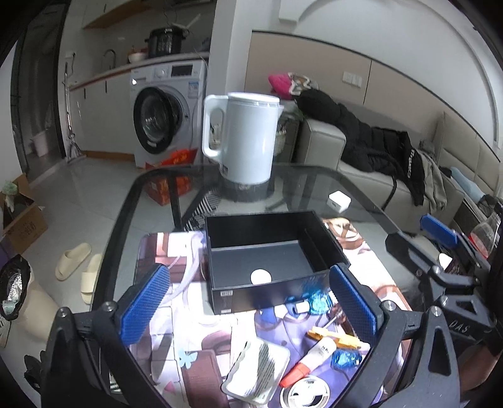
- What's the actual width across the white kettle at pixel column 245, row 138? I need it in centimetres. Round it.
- About 19 cm.
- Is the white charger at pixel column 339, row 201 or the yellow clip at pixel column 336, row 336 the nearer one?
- It's the yellow clip.
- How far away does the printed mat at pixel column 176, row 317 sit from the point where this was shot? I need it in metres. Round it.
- 0.21 m.
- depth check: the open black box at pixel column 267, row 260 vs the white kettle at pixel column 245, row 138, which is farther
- The white kettle is the farther one.
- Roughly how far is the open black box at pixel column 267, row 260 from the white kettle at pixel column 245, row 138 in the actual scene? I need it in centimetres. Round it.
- I'd say 29 cm.
